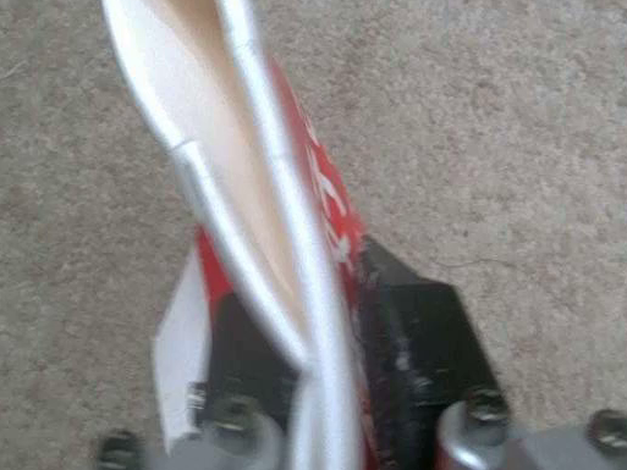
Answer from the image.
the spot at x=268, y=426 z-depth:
9 cm
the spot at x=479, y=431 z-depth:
9 cm
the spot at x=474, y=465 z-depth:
8 cm
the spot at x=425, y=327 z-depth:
10 cm
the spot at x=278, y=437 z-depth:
9 cm
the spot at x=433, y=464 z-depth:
9 cm
